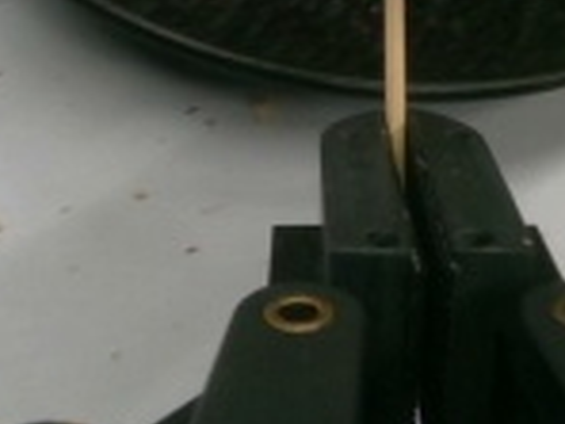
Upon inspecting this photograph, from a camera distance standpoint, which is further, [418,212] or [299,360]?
[418,212]

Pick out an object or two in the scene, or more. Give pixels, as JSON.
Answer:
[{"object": "thin wooden skewer", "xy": [391, 51]}]

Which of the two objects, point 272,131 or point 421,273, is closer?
point 421,273

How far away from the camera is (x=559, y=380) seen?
0.065 meters

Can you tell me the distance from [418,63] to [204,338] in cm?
6.4

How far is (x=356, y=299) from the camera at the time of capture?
3.15 inches

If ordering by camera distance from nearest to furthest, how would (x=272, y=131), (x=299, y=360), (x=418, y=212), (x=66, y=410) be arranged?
(x=299, y=360) < (x=418, y=212) < (x=66, y=410) < (x=272, y=131)

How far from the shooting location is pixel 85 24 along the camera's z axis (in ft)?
0.580

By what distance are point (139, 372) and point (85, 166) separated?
4.2 cm

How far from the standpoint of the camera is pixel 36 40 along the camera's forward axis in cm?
17.3

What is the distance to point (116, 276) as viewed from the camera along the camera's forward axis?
15.0 centimetres

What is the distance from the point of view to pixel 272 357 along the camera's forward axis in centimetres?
6.8

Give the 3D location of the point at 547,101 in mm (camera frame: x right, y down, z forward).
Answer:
(59, -25, 181)

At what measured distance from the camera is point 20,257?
150 mm

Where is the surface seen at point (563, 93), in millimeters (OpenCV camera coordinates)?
(63, -27, 183)

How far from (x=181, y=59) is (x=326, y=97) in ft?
0.105

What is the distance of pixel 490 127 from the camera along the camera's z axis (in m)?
0.176

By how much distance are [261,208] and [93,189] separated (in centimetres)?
3.2
